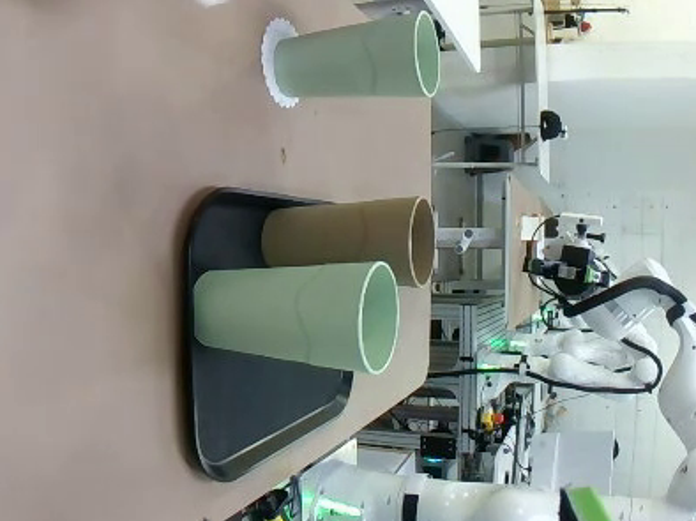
Which is at less depth: the spot at <341, 110> or the spot at <695, 112>?
Answer:
spot at <341, 110>
distance from camera to the spot at <297, 431>? (Unit: inches) Just the number.
Answer:
28.0
how far is it the spot at <341, 110> to the spot at <304, 417>
(Unit: inches) Just the number.
Answer:
14.5
Please determine whether the spot at <310, 400> is closer to the camera than the spot at <281, 218>. Return a boolean.
Answer:
false
